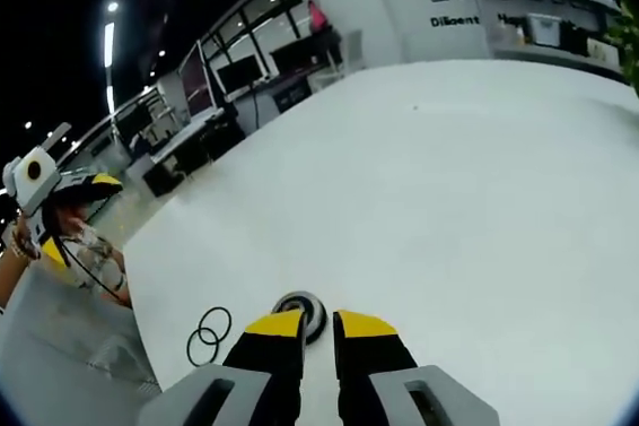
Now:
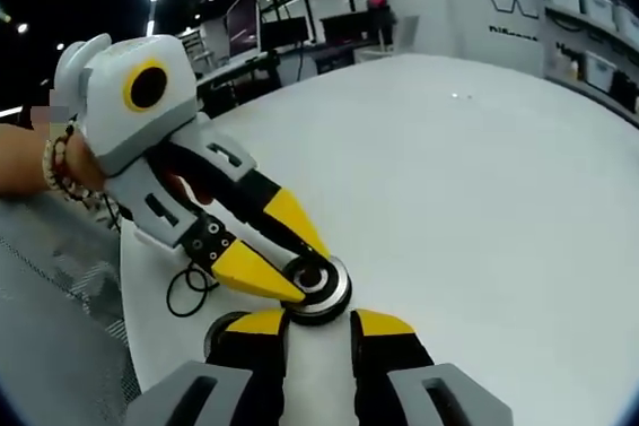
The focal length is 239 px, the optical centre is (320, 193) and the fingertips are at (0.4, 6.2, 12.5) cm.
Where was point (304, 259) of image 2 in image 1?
[286, 300]
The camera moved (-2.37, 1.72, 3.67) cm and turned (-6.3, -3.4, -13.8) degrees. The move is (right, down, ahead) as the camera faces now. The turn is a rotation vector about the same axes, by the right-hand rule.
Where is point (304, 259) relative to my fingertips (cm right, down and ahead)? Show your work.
In image 1: (286, 300)
Lens distortion: too large to triangulate
Depth ≈ 13.7 cm
Right of the camera = (x − centre x) × depth ÷ focal length = (304 − 320) × 13.7 ÷ 239 = -0.9 cm
Down from the camera = (y − centre y) × depth ÷ focal length = (259 − 193) × 13.7 ÷ 239 = 3.8 cm
From the fingertips = (right, down, depth) − fingertips = (-0.9, 3.8, 13.7) − (0.4, 6.2, 12.5) = (-1.3, -2.4, 1.2) cm
Between the fingers? no
